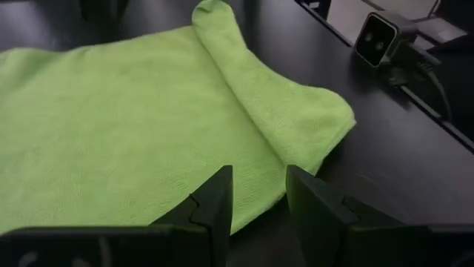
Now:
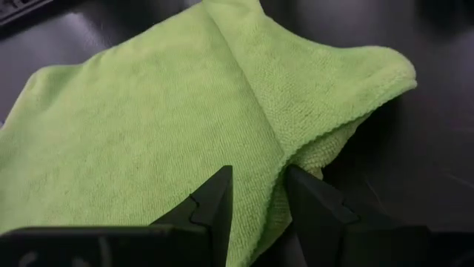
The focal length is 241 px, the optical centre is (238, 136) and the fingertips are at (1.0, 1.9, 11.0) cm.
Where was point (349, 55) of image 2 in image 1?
[310, 92]
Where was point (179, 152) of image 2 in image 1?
[172, 144]
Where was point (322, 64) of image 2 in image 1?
[293, 95]
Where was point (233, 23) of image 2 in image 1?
[225, 51]
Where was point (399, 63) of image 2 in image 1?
[344, 106]
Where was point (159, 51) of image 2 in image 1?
[151, 59]
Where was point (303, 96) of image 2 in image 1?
[283, 115]
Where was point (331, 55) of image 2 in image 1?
[297, 89]
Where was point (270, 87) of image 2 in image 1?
[256, 104]
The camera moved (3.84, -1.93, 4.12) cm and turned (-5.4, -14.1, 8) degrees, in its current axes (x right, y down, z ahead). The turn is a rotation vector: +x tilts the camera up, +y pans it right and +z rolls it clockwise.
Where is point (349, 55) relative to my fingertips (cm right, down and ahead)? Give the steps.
In image 1: (310, 92)
Lens distortion: small
Corrected for the turn = (310, 92) rotated by (5.4, 14.1, -8) degrees = (374, 46)
Disparity in x = 374 - 349 = 25 px
Pixels from centre = 374 - 238 = 136 px
Depth = (focal length * move right - pixels from centre * move ahead) / disparity = (241 * 3.84 - 136 * 4.12) / 25 = (925.44 - 560.32) / 25 = 365.12 / 25 = 14.6 cm
Right of the camera = (x - centre x) * depth / focal length = (349 - 238) * 14.6 / 241 = 6.7 cm
Down from the camera = (y - centre y) * depth / focal length = (55 - 136) * 14.6 / 241 = -4.9 cm
Offset = (right, down, depth) - fingertips = (6.7, -4.9, 14.6) - (1.0, 1.9, 11.0) = (5.7, -6.8, 3.6) cm
Between the fingers? no
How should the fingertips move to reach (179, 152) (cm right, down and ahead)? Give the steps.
In image 1: (172, 144)
Lens distortion: small
Corrected for the turn = (172, 144) rotated by (5.4, 14.1, -8) degrees = (233, 126)
Disparity in x = 233 - 179 = 54 px
Pixels from centre = 233 - 238 = -5 px
Depth = (focal length * move right - pixels from centre * move ahead) / disparity = (241 * 3.84 - (-5) * 4.12) / 54 = (925.44 - (-20.6)) / 54 = 946.04 / 54 = 17.5 cm
Right of the camera = (x - centre x) * depth / focal length = (179 - 238) * 17.5 / 241 = -4.3 cm
Down from the camera = (y - centre y) * depth / focal length = (152 - 136) * 17.5 / 241 = 1.2 cm
Offset = (right, down, depth) - fingertips = (-4.3, 1.2, 17.5) - (1.0, 1.9, 11.0) = (-5.3, -0.7, 6.5) cm
Between the fingers? no
